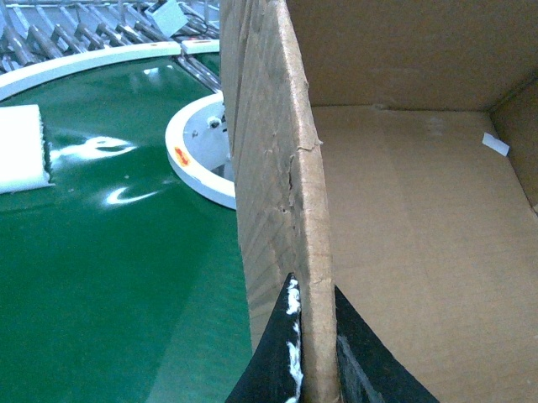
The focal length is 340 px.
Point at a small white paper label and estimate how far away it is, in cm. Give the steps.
Position in the image: (493, 143)
Edges: (483, 137), (508, 152)
Span in the image = sqrt((508 - 483)^2 + (152 - 137)^2) = 29 px
Actual span: about 3.0 cm
Depth = focal length * actual span / span in the image = 340 * 3.0 / 29 = 35.2 cm
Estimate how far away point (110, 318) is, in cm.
47.8
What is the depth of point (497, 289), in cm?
29.5
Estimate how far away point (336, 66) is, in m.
0.290
